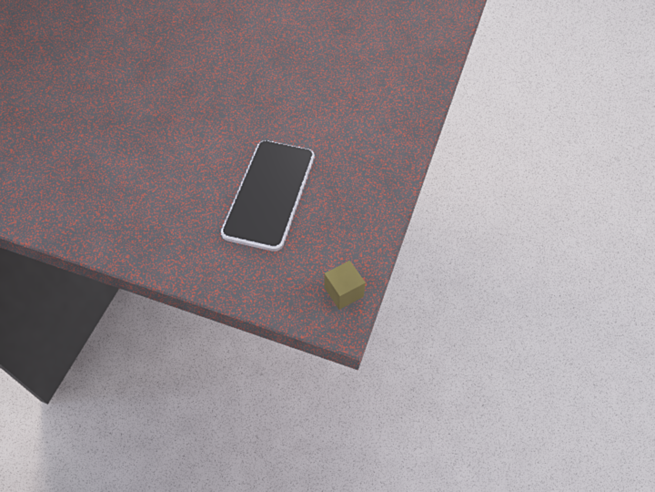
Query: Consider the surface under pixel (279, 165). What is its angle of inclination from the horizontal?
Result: about 0 deg
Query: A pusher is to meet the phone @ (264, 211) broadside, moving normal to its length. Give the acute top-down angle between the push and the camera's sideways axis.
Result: about 14 deg
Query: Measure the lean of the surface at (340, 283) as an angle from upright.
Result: about 90 deg
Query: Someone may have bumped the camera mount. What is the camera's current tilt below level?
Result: about 58 deg
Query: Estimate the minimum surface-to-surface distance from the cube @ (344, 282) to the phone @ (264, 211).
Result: about 7cm
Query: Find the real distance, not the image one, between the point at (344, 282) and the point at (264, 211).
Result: about 13cm
